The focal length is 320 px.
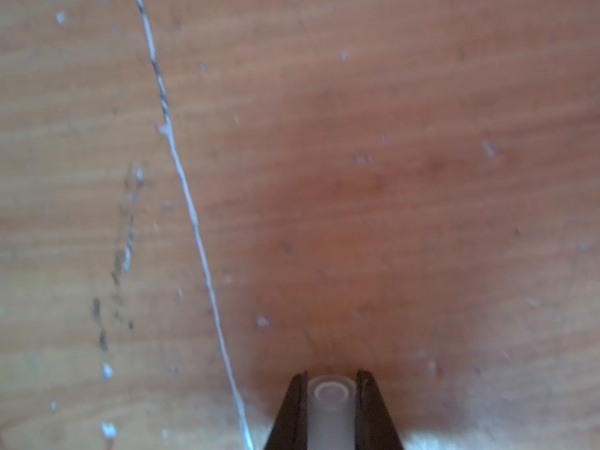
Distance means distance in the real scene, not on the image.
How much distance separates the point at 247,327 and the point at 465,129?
0.087 metres

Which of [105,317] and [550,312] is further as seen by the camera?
[105,317]

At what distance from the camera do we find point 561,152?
0.083m

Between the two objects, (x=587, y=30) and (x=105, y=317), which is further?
(x=105, y=317)

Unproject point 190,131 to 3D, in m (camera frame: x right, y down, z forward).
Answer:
(-0.034, -0.028, 0.102)

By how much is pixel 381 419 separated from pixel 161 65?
111mm

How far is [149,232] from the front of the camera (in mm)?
108

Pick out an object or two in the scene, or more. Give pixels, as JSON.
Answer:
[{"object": "clear pen cap", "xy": [329, 424]}]

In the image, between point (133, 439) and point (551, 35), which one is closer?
point (551, 35)

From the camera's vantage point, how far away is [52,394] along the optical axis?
11.9 centimetres

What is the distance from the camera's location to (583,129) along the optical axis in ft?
0.265

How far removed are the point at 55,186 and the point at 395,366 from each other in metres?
0.122

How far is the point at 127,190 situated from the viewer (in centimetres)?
10.8

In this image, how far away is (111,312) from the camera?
11.3 cm

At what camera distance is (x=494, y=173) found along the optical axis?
8.6cm

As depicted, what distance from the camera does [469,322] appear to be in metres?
0.091

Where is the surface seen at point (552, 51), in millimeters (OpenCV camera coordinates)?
(72, -46, 81)

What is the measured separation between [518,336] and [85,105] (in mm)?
150
